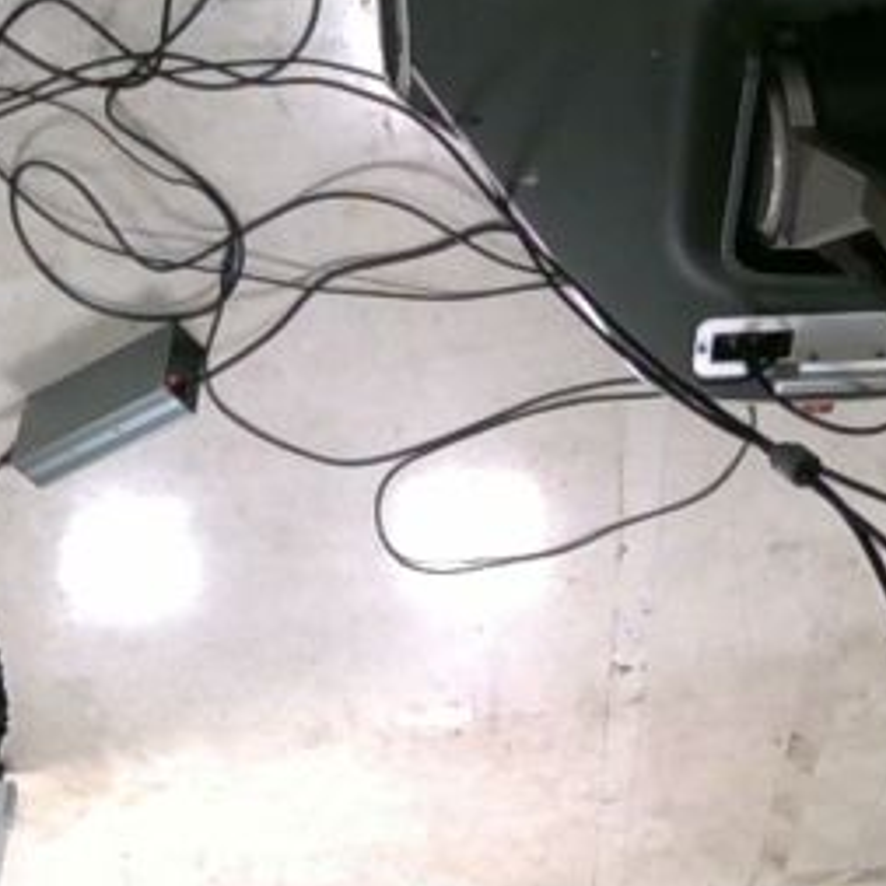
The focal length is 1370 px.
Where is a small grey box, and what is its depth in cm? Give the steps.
Position in the image: (106, 411)
Edges: (8, 456), (203, 353)
Apparent size = √((203 − 8)² + (456 − 353)²) = 221 px
Physical size ≈ 22.9 cm
Distance from the camera = focal length × physical size ÷ apparent size = 1370 × 22.9 ÷ 221 = 142.0 cm
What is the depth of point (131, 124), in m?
1.220
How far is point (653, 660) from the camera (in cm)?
181.5
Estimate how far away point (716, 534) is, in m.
1.639
